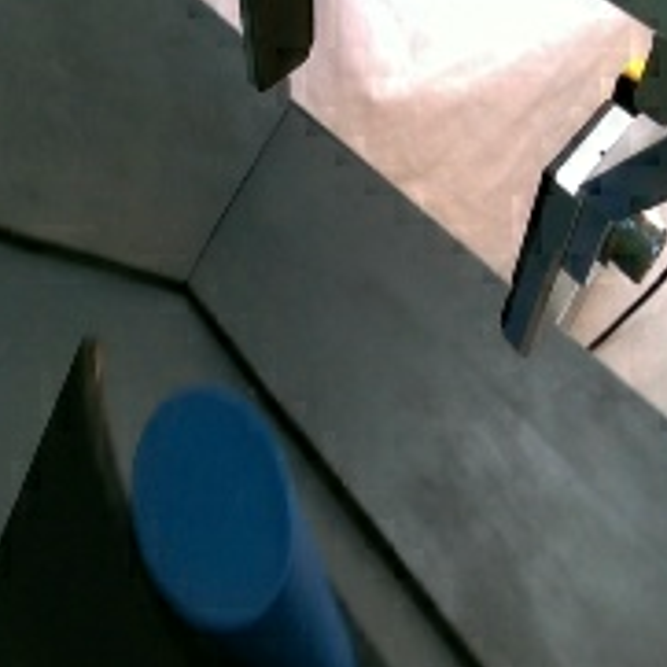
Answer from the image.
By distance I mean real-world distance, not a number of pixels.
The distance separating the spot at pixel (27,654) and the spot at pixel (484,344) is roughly 0.338 m.
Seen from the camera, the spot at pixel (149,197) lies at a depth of 0.443 m.
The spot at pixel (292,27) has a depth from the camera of 0.149 m.
